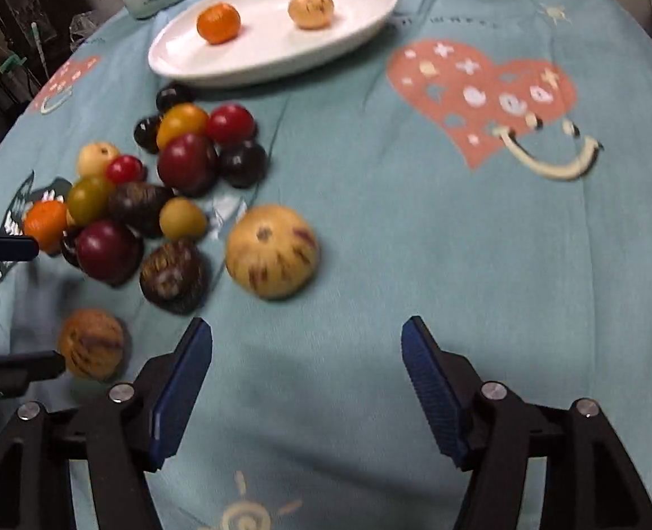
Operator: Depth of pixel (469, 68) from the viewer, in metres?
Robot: It's 0.220 m away.
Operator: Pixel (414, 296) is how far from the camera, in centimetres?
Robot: 16.3 cm or so.
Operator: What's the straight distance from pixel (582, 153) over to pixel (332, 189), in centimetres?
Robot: Looks like 17.1 cm.
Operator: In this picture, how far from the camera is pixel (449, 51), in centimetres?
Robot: Somewhere near 23.3 cm.
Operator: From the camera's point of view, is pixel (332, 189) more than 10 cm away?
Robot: Yep.
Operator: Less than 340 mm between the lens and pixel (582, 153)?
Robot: Yep.
